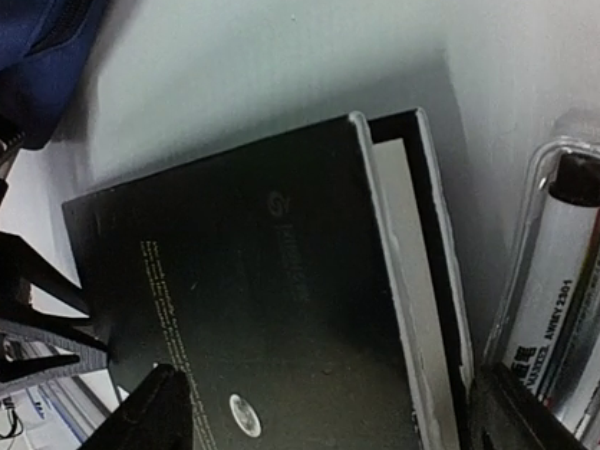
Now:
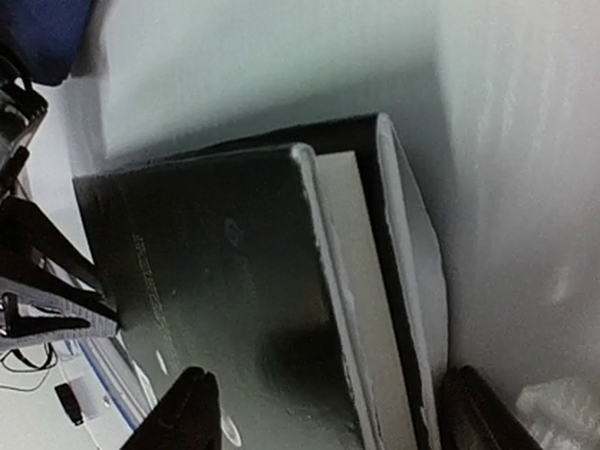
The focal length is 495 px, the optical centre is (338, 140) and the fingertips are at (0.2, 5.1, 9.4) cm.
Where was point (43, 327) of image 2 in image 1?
[32, 368]
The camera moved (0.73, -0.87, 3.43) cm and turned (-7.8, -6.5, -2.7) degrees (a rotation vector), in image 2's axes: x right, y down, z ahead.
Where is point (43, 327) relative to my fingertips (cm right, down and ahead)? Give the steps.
Match in image 1: (32, 368)
Lens distortion: too large to triangulate
Estimated depth ≈ 22.5 cm
Right of the camera ≈ -16.1 cm
Down from the camera ≈ 10.2 cm
From the fingertips = (right, down, depth) − fingertips = (-16.1, 10.2, 22.5) − (0.2, 5.1, 9.4) = (-16.3, 5.1, 13.1) cm
Between the fingers? no
